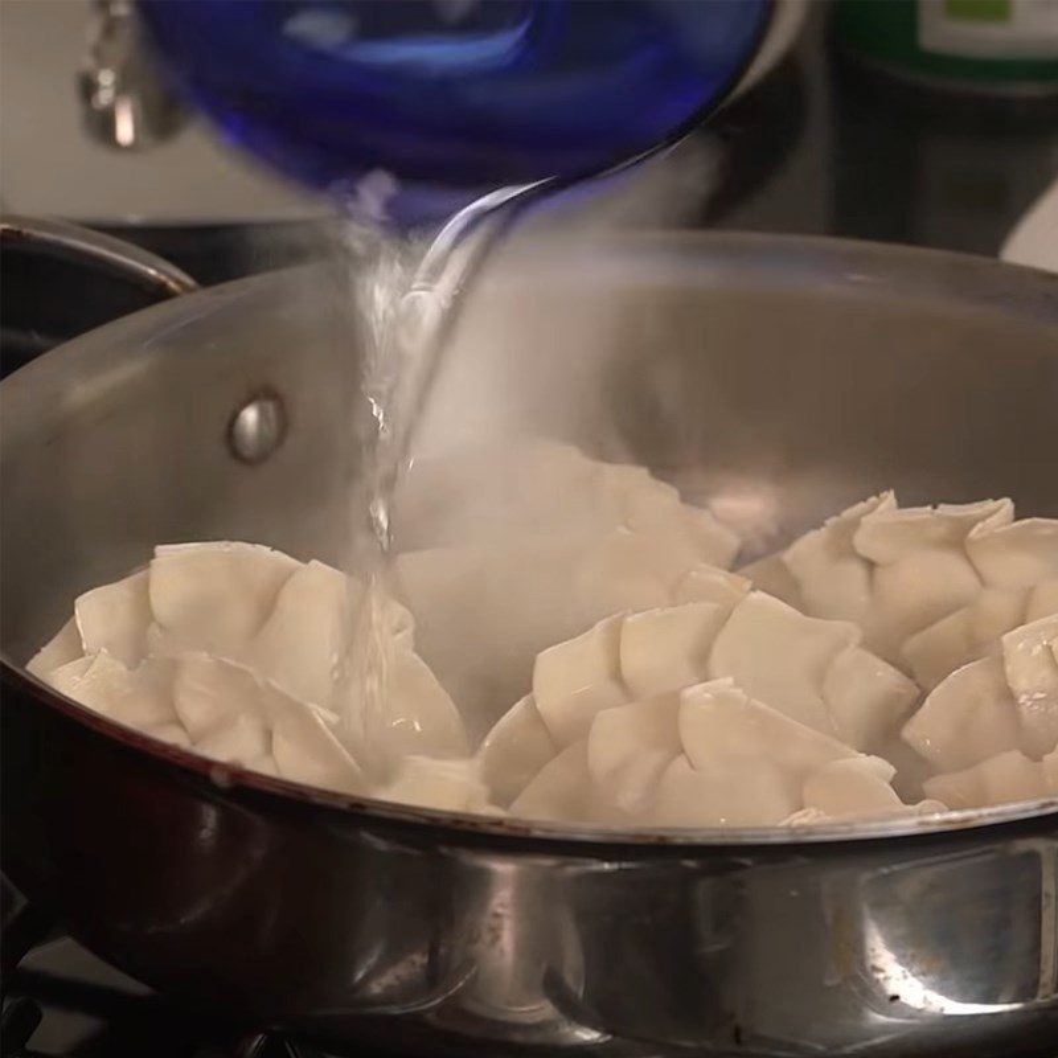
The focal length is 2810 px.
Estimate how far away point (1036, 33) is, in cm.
76.7
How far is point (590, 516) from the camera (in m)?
0.61
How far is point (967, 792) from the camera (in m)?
0.51
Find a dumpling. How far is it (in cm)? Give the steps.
Position in the image: (750, 733)
Edges: (680, 712), (854, 757)
Span in pixels = sqrt((854 - 680)^2 + (757 - 712)^2) = 180 px
Physical span: about 3.2 cm
Depth = focal length * physical span / span in pixels = 2810 * 3.2 / 180 = 50.0 cm
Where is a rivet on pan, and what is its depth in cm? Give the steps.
Position in the image: (258, 427)
Edges: (241, 462), (275, 393)
Span in pixels = sqrt((275 - 241)^2 + (462 - 393)^2) = 77 px
Physical span: about 1.6 cm
Depth = focal length * physical span / span in pixels = 2810 * 1.6 / 77 = 58.4 cm
